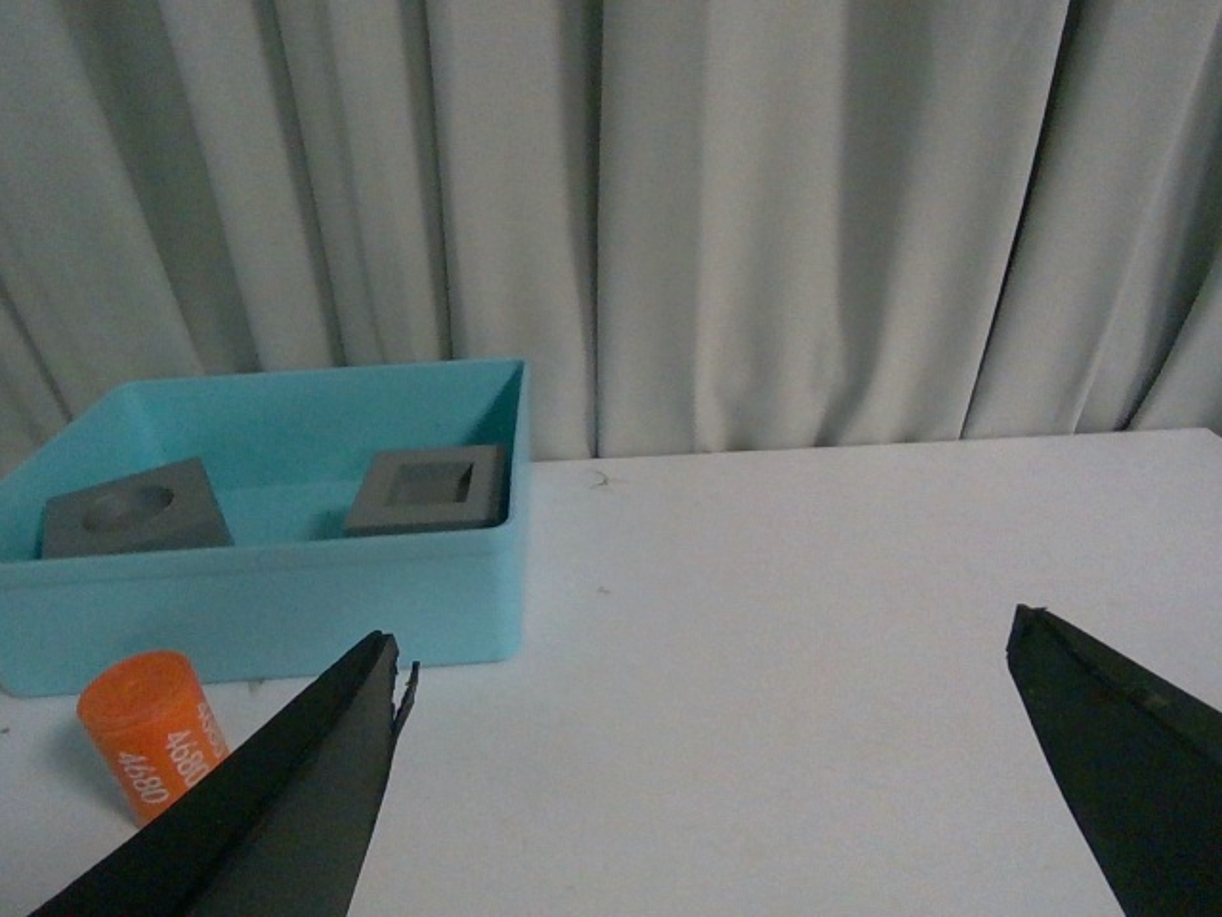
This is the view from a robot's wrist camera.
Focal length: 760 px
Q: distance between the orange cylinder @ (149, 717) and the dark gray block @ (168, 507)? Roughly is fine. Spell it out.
one hundred seventy-four millimetres
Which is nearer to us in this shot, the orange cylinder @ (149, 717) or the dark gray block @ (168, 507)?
the orange cylinder
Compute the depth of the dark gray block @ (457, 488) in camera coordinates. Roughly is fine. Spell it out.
four hundred eighty-five millimetres
